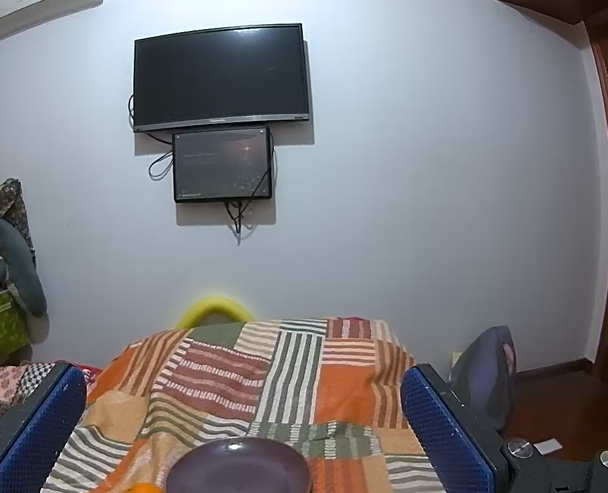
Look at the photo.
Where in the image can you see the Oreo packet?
no Oreo packet in this image
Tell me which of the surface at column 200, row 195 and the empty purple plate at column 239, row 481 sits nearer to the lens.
empty purple plate at column 239, row 481
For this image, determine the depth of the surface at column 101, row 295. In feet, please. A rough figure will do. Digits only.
5
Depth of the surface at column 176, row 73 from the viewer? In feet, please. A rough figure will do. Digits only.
4
